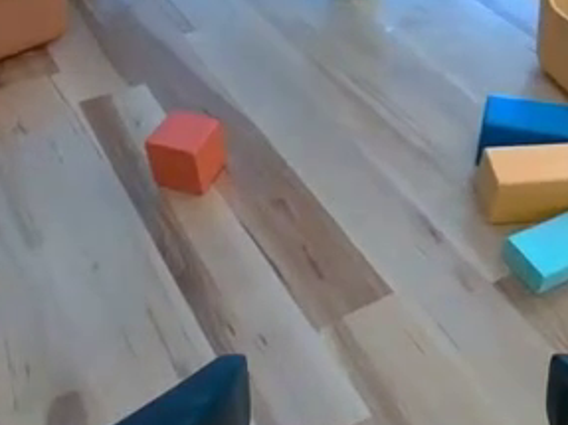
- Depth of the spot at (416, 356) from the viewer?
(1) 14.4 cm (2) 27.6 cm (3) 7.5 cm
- (2) 27.6 cm
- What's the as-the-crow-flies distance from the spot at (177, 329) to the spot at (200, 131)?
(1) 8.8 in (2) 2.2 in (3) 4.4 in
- (3) 4.4 in
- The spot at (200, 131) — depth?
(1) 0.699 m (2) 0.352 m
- (2) 0.352 m
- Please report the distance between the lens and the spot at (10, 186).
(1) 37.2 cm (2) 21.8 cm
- (1) 37.2 cm
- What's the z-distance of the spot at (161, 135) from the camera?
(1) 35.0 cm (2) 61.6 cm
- (1) 35.0 cm
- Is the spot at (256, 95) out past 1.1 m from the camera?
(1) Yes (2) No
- (2) No
